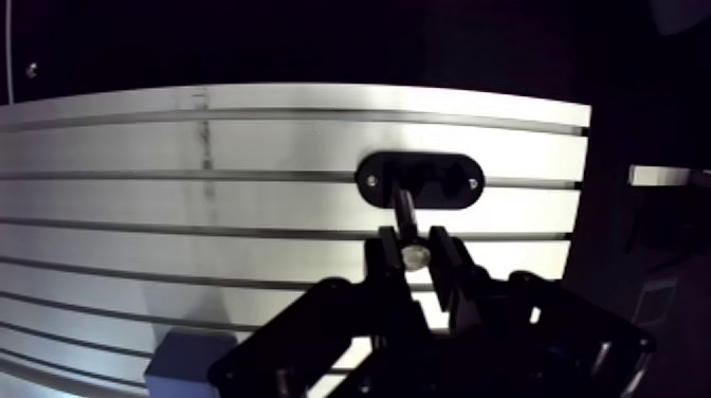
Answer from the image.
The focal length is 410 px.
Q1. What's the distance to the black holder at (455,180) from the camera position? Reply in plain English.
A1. The distance between the lens and the black holder at (455,180) is 310 mm.

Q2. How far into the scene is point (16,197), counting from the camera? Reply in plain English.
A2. Seen from the camera, point (16,197) lies at a depth of 327 mm.

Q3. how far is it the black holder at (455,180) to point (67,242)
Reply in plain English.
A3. A straight line from the black holder at (455,180) to point (67,242) would be 373 mm long.

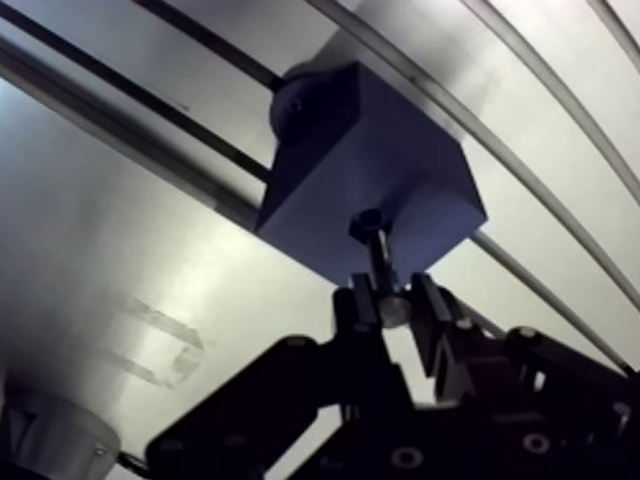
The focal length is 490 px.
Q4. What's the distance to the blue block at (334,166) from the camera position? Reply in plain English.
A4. The distance between the lens and the blue block at (334,166) is 194 mm.

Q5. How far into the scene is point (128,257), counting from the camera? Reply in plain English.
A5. Seen from the camera, point (128,257) lies at a depth of 313 mm.

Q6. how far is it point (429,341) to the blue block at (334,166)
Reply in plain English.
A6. A straight line from point (429,341) to the blue block at (334,166) would be 81 mm long.

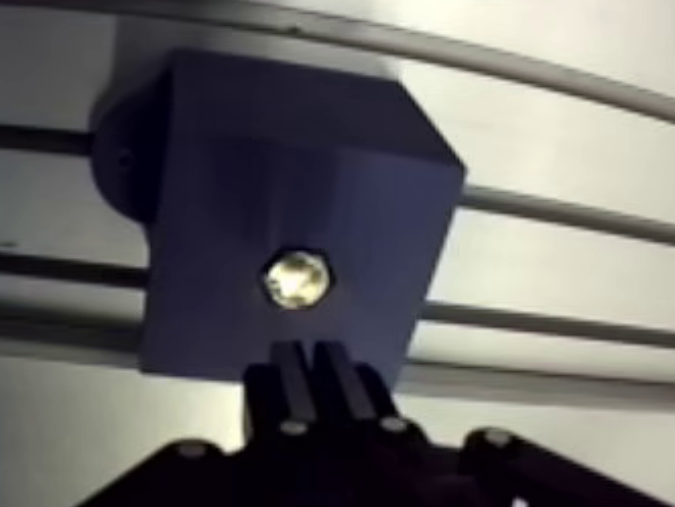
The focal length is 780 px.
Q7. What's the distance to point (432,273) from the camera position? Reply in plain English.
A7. The distance between the lens and point (432,273) is 207 mm.

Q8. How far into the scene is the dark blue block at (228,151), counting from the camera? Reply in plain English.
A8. Seen from the camera, the dark blue block at (228,151) lies at a depth of 181 mm.

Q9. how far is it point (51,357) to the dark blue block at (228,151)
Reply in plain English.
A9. A straight line from point (51,357) to the dark blue block at (228,151) would be 136 mm long.

